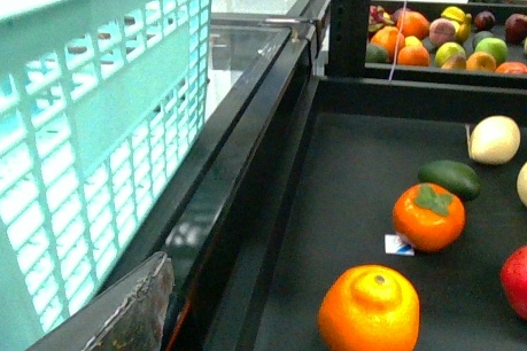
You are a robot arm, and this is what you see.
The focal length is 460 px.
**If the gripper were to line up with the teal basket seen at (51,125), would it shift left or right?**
left

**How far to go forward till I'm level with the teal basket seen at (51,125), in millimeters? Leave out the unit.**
117

